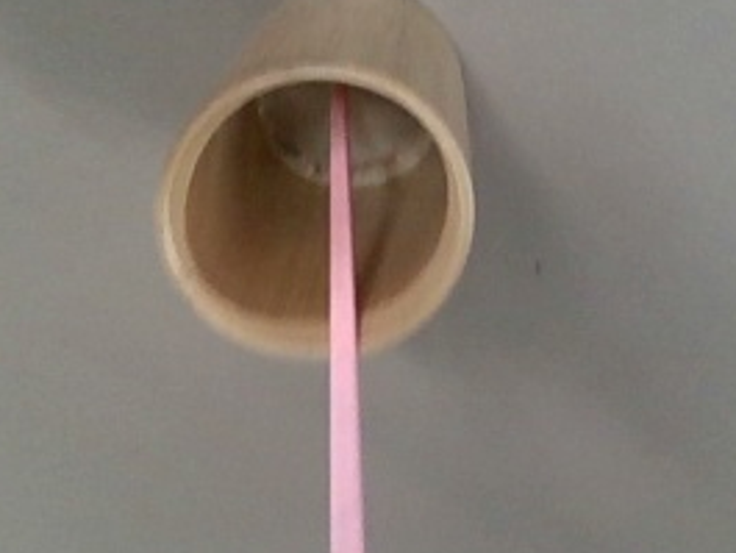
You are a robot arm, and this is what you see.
<question>Could you work out the distance between the point at 143,209 and the point at 442,26?
A) 13 centimeters
B) 28 centimeters
C) 61 centimeters</question>
<answer>A) 13 centimeters</answer>
<question>What's the range from the camera to the point at 101,482?
A) 77 centimeters
B) 28 centimeters
C) 46 centimeters
D) 17 centimeters</question>
<answer>C) 46 centimeters</answer>
<question>Range to the point at 498,515?
A) 95 centimeters
B) 22 centimeters
C) 46 centimeters</question>
<answer>C) 46 centimeters</answer>
<question>Compute the depth of the point at 706,248 in camera coordinates.
A) 40 centimeters
B) 78 centimeters</question>
<answer>A) 40 centimeters</answer>
<question>depth from camera for the point at 154,115
A) 4 centimeters
B) 39 centimeters
C) 8 centimeters
D) 18 centimeters</question>
<answer>B) 39 centimeters</answer>
<question>Can you measure the point at 498,515 to the point at 226,34?
A) 13 centimeters
B) 23 centimeters
C) 41 centimeters</question>
<answer>B) 23 centimeters</answer>
<question>How far does the camera sit from the point at 442,26?
A) 18 centimeters
B) 76 centimeters
C) 37 centimeters</question>
<answer>C) 37 centimeters</answer>
<question>How far away does the point at 226,34 sit from the point where this was shot?
A) 19 centimeters
B) 38 centimeters</question>
<answer>B) 38 centimeters</answer>
